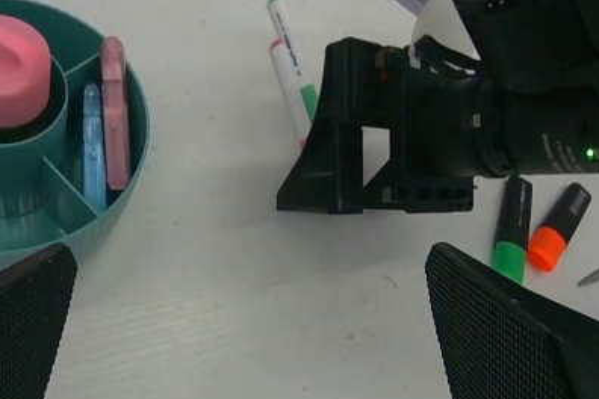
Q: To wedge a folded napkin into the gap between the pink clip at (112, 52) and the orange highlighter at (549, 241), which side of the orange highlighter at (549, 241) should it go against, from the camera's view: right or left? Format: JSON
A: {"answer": "left"}
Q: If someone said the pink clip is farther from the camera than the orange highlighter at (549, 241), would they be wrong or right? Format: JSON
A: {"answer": "wrong"}
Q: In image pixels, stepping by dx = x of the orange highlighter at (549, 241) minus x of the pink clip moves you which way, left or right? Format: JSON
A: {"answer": "right"}
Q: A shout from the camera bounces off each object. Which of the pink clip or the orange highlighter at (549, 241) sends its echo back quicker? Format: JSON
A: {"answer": "the pink clip"}
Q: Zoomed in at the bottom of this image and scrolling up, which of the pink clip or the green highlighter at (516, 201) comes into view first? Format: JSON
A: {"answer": "the green highlighter"}
